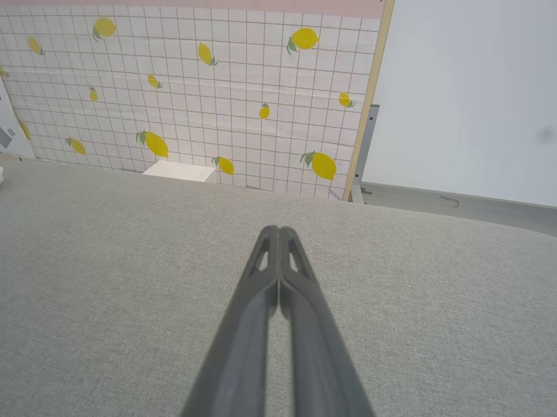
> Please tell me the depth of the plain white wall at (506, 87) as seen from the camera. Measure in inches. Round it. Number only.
34
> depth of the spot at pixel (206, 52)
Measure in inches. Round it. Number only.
31
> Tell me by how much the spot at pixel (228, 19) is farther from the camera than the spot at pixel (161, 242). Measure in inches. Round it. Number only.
16
